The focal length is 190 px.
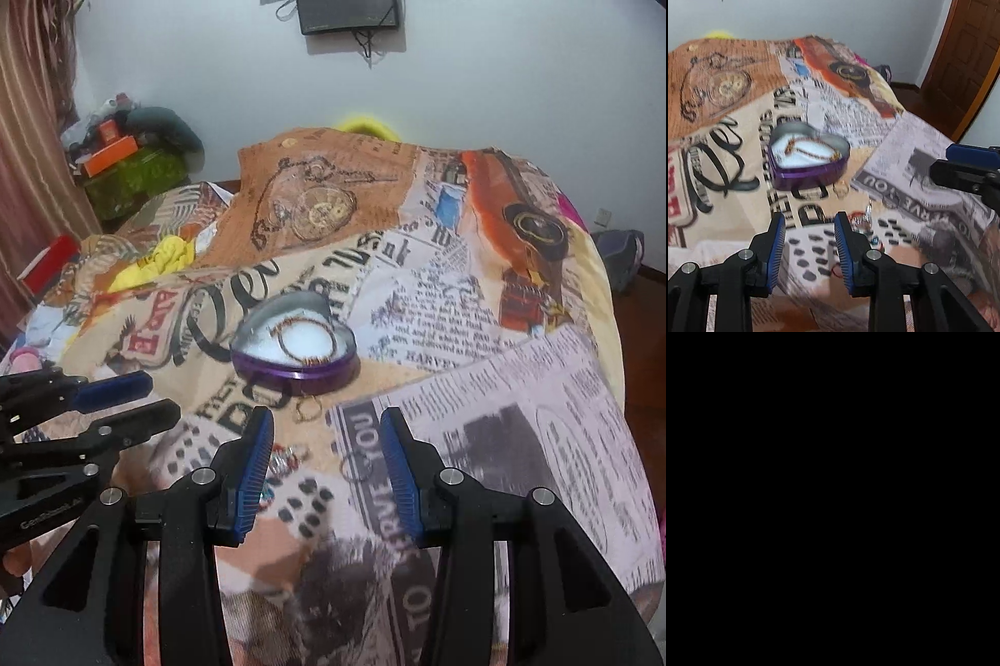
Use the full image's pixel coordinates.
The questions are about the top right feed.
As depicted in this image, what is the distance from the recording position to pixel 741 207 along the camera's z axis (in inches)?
7.37

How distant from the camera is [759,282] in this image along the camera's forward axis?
0.205 ft

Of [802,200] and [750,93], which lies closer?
[802,200]

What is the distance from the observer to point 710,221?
0.567 feet

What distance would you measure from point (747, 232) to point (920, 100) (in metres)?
2.234

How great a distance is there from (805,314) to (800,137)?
0.202 metres

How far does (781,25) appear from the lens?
1061 millimetres

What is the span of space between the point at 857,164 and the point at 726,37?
4.322 feet

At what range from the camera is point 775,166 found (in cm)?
18.5

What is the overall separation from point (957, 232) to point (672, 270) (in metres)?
0.289

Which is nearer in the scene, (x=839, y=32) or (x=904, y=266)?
(x=904, y=266)

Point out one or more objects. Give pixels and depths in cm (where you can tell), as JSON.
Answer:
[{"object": "reddish beaded bracelet", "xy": [807, 152]}, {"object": "purple heart-shaped tin", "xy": [810, 171], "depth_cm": 19.6}, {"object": "wooden door", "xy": [974, 44]}]

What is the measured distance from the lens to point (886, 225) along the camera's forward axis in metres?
0.194

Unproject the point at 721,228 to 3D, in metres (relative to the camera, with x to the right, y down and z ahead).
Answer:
(-0.114, 0.065, 0.168)

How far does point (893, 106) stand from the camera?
16.04 inches

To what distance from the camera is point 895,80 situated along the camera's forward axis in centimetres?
192.5

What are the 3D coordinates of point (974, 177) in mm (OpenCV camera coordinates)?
(91, 7, 101)

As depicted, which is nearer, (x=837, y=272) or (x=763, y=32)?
(x=837, y=272)
